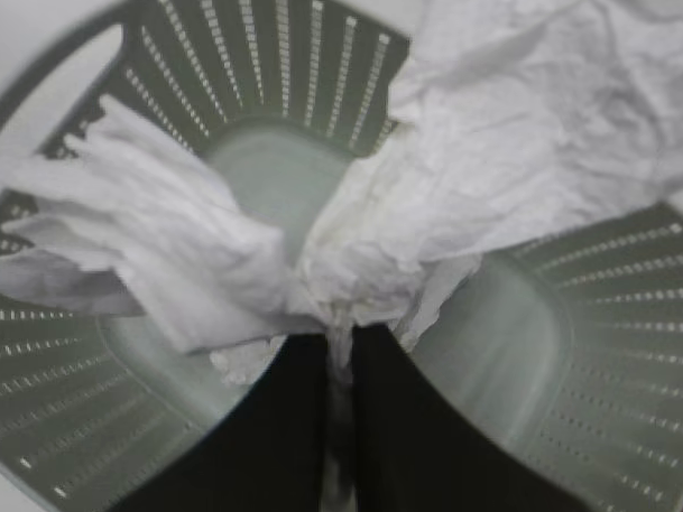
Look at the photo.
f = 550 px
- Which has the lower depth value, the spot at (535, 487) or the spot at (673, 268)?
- The spot at (535, 487) is closer.
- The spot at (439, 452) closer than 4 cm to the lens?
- no
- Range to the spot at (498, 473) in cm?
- It's about 6.5 cm away.
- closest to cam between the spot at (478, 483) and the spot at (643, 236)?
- Should be the spot at (478, 483).
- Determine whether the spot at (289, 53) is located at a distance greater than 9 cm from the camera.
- yes
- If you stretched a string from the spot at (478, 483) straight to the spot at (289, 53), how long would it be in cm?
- About 16.5 cm apart.
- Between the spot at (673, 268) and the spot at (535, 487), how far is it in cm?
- About 18.0 cm, straight-line.
